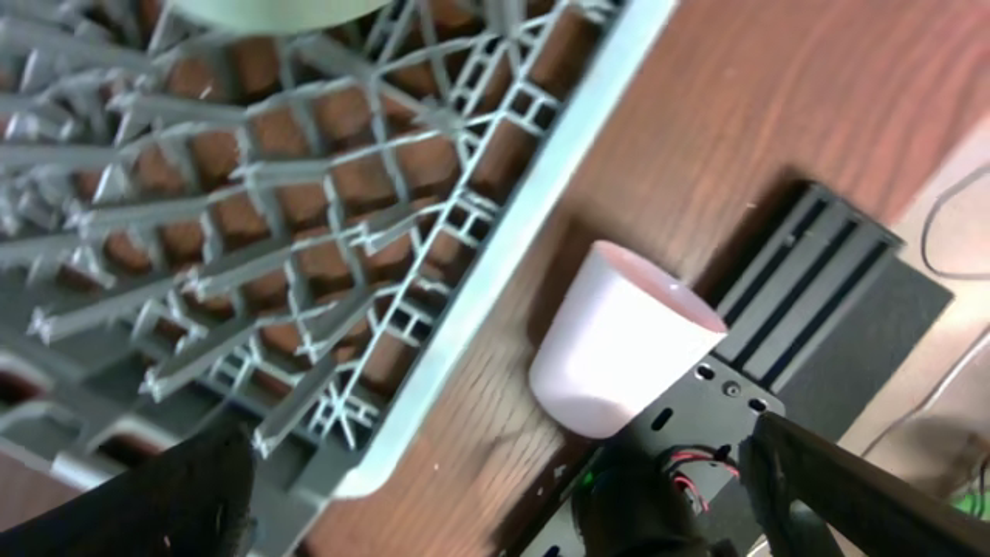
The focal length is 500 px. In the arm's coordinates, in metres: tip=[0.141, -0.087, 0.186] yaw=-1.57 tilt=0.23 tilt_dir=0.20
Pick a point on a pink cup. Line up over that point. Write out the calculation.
Pink cup: at (634, 331)
Going straight down, the gripper lands at: (507, 278)
Error right in the picture ≈ 0.057 m
Error up in the picture ≈ -0.015 m
Picture right, in the arm's axes = (cos(yaw), sin(yaw)) = (cos(-1.57), sin(-1.57)) = (0.001, -1.000)
Picture up, in the arm's axes = (-sin(yaw), cos(yaw)) = (1.000, 0.001)
Move = error right × picture right + error up × picture up = 0.057 × (0.001, -1.000) + (-0.015) × (1.000, 0.001) = (-0.015, -0.057) m
New position = tip + move = (0.141, -0.087) + (-0.015, -0.057) = (0.126, -0.144) m
Distance to move = √((-0.015)² + (-0.057)²) = 0.059 m
Lined up already (within 0.02 m)? 0.059 ≥ 0.02, so no
